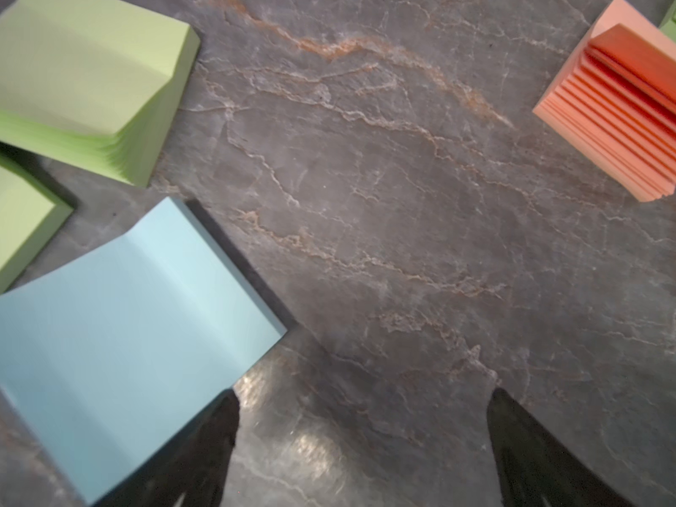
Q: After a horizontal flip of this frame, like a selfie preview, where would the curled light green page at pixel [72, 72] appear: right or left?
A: right
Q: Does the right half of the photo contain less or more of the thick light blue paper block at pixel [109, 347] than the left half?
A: less
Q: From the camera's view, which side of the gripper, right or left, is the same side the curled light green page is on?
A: left
